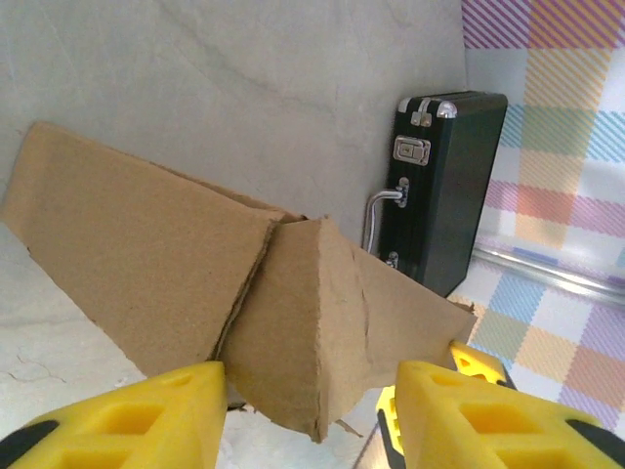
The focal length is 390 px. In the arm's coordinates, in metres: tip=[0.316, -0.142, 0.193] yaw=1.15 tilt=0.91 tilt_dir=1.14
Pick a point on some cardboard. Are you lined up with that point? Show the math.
Cardboard: at (191, 271)
Going straight down, the gripper lands at: (31, 211)
Offset right in the image ≈ -0.004 m
Offset up in the image ≈ 0.018 m (as if seen from straight overhead; perspective puts the point's pixel below the landing spot)
Image right, in the arm's axes = (cos(yaw), sin(yaw)) = (cos(1.15), sin(1.15)) = (0.408, 0.913)
Image up, in the arm's axes = (-sin(yaw), cos(yaw)) = (-0.913, 0.408)
Move = offset right · image right + offset up · image up = -0.004 · (0.408, 0.913) + 0.018 · (-0.913, 0.408) = (-0.018, 0.004) m
Target = tip + move = (0.316, -0.142) + (-0.018, 0.004) = (0.298, -0.138) m
Length of the move = √((-0.018)² + 0.004²) = 0.018 m
Lined up (within 0.02 m)? 0.018 < 0.02, so yes
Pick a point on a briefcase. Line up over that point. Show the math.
Briefcase: at (445, 134)
Going straight down, the gripper lands at: (31, 211)
Offset right in the image ≈ 0.349 m
Offset up in the image ≈ -0.010 m (as if seen from straight overhead; perspective puts the point's pixel above the landing spot)
Image right, in the arm's axes = (cos(yaw), sin(yaw)) = (cos(1.15), sin(1.15)) = (0.408, 0.913)
Image up, in the arm's axes = (-sin(yaw), cos(yaw)) = (-0.913, 0.408)
Move = offset right · image right + offset up · image up = 0.349 · (0.408, 0.913) + (-0.010) · (-0.913, 0.408) = (0.152, 0.315) m
Target = tip + move = (0.316, -0.142) + (0.152, 0.315) = (0.468, 0.173) m
Length of the move = √(0.152² + 0.315²) = 0.350 m
Already lined up (within 0.02 m)? 0.350 ≥ 0.02, so no
